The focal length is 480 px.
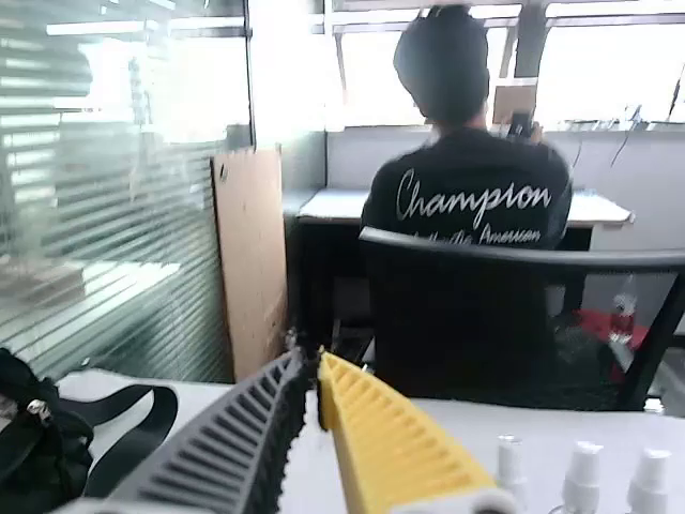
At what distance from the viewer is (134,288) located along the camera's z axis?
905 mm

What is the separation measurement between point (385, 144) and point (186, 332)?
1.516 meters

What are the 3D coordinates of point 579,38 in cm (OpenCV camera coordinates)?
(95.0, -88.8, 195.0)

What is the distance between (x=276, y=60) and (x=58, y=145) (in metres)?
0.977

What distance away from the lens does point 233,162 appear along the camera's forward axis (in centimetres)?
126.8

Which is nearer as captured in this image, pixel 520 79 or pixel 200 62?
pixel 200 62

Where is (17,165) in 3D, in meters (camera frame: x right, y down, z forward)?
(-0.433, -0.124, 0.643)

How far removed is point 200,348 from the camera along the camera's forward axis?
1147 millimetres

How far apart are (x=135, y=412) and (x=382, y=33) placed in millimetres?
1968

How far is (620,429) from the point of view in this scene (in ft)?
1.875

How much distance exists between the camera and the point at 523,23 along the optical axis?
1.943m

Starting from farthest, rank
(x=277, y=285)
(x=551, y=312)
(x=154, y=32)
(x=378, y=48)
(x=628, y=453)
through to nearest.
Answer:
1. (x=378, y=48)
2. (x=277, y=285)
3. (x=154, y=32)
4. (x=551, y=312)
5. (x=628, y=453)

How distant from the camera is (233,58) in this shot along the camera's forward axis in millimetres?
1248

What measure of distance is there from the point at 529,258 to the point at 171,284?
722mm

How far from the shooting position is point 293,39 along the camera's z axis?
1.702 m

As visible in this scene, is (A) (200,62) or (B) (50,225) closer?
(B) (50,225)

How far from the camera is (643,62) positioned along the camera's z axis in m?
1.933

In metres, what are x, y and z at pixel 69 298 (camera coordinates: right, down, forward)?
(-0.425, 0.061, 0.753)

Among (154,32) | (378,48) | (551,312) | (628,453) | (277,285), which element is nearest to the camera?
(628,453)

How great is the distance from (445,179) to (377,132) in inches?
55.26

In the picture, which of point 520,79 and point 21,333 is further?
point 520,79

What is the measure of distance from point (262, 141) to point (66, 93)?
75.5 cm

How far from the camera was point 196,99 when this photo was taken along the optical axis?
1078mm
